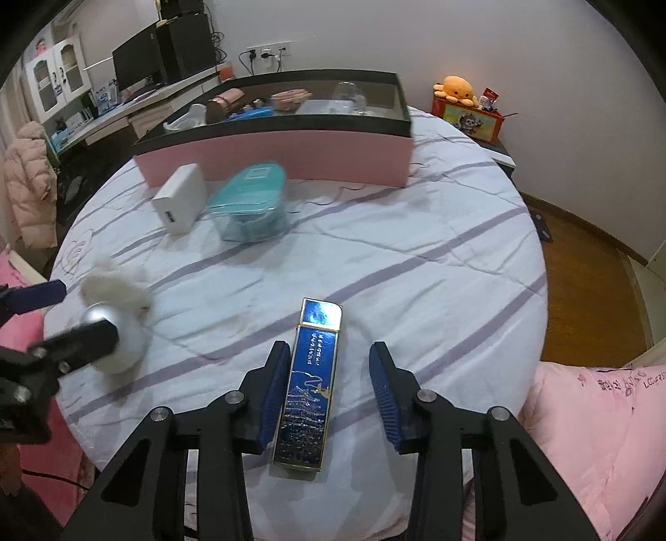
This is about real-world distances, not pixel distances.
distance from point (x=448, y=369) to point (x=258, y=175) is roughly 17 centimeters
The z-distance from the camera to point (x=304, y=364) is 11 centimeters.
Comparing how far point (x=213, y=115) and point (x=187, y=357) are from the camera, the nearer is point (x=187, y=357).
From the lens, point (x=448, y=369) is about 11 centimeters away.
